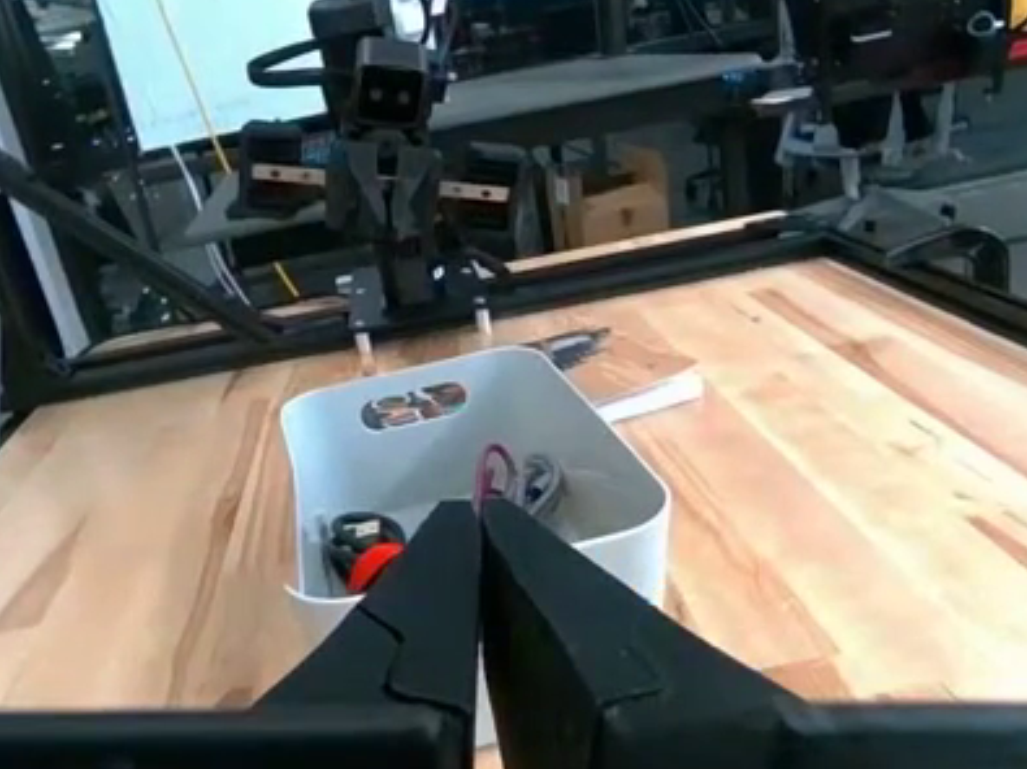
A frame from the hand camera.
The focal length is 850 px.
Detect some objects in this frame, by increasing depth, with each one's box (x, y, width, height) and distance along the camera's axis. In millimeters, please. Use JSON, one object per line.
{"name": "coiled gray cable", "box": [476, 444, 91, 73], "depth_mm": 426}
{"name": "white plastic bin", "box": [281, 348, 390, 299], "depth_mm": 463}
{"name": "white plastic strip", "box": [598, 372, 107, 54], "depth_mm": 542}
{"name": "cardboard box", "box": [549, 145, 122, 104], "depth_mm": 3291}

